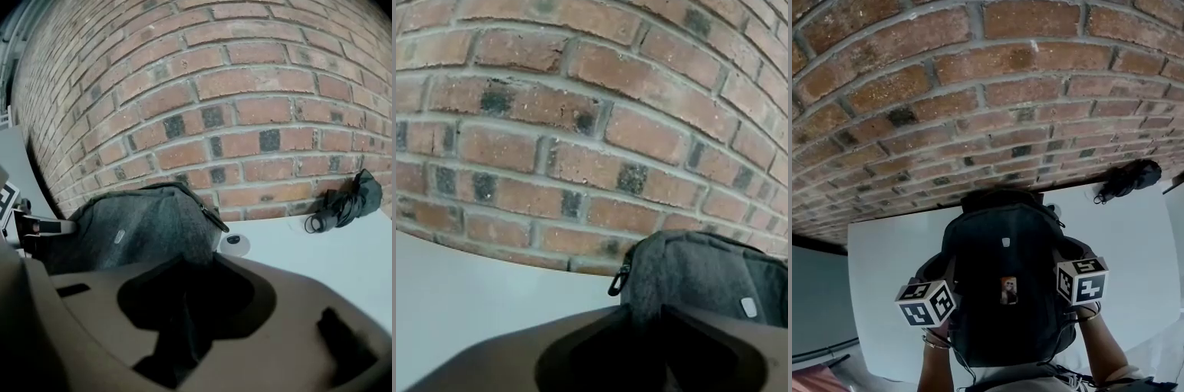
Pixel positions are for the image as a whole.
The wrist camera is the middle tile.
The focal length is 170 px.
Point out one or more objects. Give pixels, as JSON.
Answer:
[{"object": "backpack", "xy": [718, 283]}]

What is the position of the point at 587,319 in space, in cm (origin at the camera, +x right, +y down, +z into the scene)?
(-0.5, 6.0, 7.2)

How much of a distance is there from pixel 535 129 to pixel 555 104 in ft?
0.124

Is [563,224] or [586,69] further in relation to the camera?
[563,224]

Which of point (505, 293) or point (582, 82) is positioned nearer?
point (582, 82)

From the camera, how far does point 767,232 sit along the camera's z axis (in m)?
0.261

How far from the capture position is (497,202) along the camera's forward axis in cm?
24.1

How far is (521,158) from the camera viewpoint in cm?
22.0

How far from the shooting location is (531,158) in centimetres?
22.0

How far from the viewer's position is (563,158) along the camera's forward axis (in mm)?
220

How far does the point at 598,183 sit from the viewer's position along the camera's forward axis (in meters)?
0.230

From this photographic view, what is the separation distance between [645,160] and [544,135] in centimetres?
13.0

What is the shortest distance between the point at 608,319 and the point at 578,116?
0.203 meters

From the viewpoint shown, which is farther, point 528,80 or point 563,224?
point 563,224

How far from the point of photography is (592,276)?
27.6 centimetres

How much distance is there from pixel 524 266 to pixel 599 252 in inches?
4.92

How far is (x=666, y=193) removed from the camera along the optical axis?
0.765ft

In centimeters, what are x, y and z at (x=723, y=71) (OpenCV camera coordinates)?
(16.2, -18.3, 16.6)
